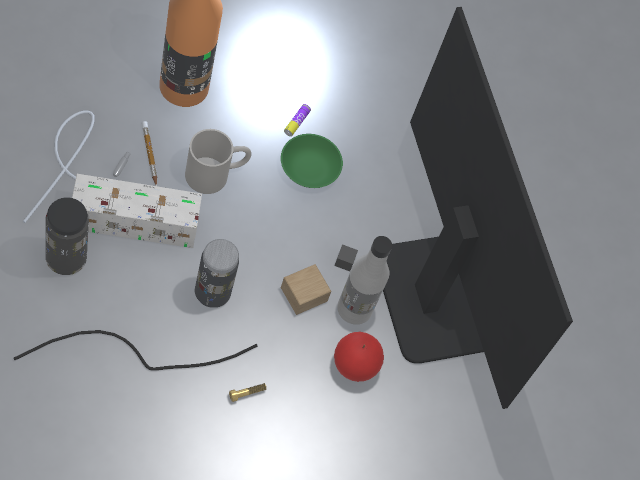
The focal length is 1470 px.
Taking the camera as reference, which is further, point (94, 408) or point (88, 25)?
point (88, 25)

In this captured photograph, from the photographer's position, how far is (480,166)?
2.180 meters

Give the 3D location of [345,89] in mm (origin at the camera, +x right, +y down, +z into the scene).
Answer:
(46, -271, 2650)

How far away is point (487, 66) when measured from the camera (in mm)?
2726

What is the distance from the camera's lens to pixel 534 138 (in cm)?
266.8

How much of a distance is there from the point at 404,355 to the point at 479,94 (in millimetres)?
494

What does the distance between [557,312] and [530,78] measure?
0.845 meters

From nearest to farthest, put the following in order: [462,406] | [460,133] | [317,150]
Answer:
[460,133] → [462,406] → [317,150]

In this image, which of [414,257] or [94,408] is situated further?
[414,257]

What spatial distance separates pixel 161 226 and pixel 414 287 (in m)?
0.437

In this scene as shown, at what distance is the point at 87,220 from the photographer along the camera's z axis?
229.2 cm

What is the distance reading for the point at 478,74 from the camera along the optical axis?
2.134 metres

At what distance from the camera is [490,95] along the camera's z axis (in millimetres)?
2112

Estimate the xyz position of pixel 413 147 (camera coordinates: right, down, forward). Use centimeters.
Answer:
(16.7, -16.5, 261.6)

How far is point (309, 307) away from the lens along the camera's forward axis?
95.41 inches

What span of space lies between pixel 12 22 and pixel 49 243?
0.500 meters

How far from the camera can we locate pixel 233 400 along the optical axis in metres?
2.323
